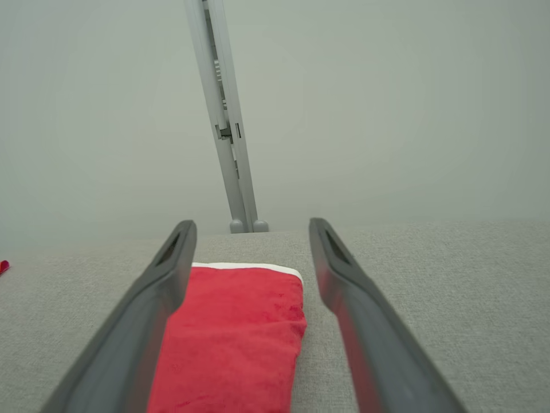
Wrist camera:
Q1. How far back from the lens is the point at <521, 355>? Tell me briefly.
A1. Somewhere near 23.6 centimetres.

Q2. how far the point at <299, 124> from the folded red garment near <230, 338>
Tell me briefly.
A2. Around 55.1 centimetres.

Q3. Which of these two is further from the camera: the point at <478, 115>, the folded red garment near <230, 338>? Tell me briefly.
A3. the point at <478, 115>

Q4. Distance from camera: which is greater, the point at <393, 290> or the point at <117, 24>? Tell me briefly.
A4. The point at <117, 24> is deeper.

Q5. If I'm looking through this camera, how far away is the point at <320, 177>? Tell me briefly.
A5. 72.2 centimetres from the camera.

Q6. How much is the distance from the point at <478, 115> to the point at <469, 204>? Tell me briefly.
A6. It comes to 21.0 centimetres.

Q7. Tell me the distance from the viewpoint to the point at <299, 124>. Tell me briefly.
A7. I'd estimate 67.0 centimetres.

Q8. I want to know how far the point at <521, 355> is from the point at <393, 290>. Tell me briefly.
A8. I get 10.7 centimetres.

